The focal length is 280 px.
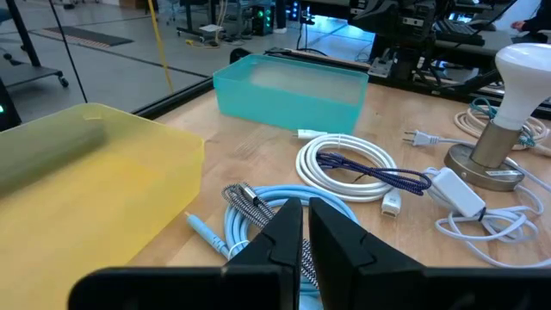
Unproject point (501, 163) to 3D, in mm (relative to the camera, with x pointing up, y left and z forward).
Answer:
(-8, -317, 391)

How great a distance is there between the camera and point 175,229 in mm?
280

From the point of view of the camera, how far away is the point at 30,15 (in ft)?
12.451

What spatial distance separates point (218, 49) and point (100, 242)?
12.963 feet

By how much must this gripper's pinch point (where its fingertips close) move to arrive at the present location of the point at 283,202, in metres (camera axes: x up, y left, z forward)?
(-0.032, 0.003, 0.209)

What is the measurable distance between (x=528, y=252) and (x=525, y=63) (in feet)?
0.672

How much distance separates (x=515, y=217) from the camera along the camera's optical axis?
29.1 centimetres

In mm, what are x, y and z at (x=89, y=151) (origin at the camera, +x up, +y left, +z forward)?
(8, 247, 363)

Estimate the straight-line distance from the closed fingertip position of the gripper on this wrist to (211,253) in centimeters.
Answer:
18.0

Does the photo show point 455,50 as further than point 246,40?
No

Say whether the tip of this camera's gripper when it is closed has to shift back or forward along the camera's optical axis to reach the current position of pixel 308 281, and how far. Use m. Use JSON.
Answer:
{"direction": "forward", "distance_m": 0.126}

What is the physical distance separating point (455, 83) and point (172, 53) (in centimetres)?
345.6

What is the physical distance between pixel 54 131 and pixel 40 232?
0.122 metres

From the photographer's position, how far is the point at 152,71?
114.64 inches

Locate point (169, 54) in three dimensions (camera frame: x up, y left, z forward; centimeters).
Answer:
(127.0, 133.8, 341.8)

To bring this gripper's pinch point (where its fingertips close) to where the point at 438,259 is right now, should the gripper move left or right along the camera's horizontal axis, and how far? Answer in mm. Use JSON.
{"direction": "right", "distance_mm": 148}

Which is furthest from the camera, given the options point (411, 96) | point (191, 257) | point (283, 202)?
point (411, 96)

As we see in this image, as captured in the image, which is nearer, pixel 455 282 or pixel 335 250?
pixel 455 282

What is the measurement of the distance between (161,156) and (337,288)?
31.6 cm

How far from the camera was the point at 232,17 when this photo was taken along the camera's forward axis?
4328mm

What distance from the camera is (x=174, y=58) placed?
3314mm

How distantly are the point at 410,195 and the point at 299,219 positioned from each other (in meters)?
0.313

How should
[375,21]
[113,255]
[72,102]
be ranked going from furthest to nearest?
[72,102], [375,21], [113,255]

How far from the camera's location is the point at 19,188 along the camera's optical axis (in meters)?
0.300

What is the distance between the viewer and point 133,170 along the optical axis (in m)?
0.350

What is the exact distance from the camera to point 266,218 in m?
0.268

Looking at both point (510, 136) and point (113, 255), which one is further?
point (510, 136)
